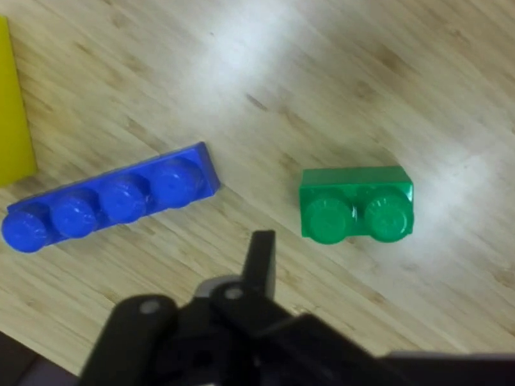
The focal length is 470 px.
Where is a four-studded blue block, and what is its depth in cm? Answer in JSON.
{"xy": [169, 181], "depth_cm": 26.7}
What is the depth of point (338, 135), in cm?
29.3
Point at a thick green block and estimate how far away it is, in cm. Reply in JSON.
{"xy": [354, 199], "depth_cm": 25.8}
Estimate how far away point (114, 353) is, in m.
0.091
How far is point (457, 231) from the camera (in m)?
0.310
